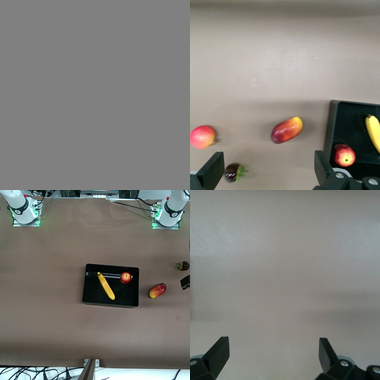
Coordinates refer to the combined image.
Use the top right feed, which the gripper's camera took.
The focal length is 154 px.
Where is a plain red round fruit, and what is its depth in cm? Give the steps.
Pixel: (202, 136)
Opposite edges: (197, 126), (207, 146)
Span in the image = √((207 - 197)² + (146 - 126)²) = 22 px
Actual span ≈ 7.6 cm
Depth = focal length · actual span / span in the image = 154 · 7.6 / 22 = 53.2 cm
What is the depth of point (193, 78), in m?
0.55
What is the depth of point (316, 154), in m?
0.14
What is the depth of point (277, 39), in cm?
51.9
